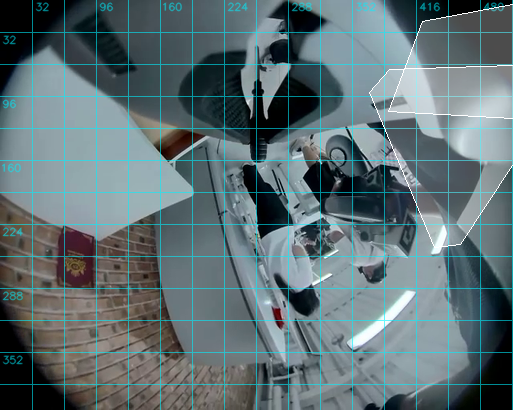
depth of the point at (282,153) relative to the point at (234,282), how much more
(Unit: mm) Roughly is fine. 868 millimeters
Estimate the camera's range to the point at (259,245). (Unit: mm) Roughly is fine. 1070 millimeters
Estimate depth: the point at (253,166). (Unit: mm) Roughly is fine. 1297 millimeters
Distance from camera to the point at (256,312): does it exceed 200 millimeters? yes
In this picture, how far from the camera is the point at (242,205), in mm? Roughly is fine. 1229 millimeters
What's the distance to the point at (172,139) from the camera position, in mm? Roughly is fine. 377 millimeters
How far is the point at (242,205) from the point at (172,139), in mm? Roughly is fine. 911 millimeters
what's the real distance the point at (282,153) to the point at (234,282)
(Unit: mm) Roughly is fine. 1372 millimeters
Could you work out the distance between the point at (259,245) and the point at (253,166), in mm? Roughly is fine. 811 millimeters
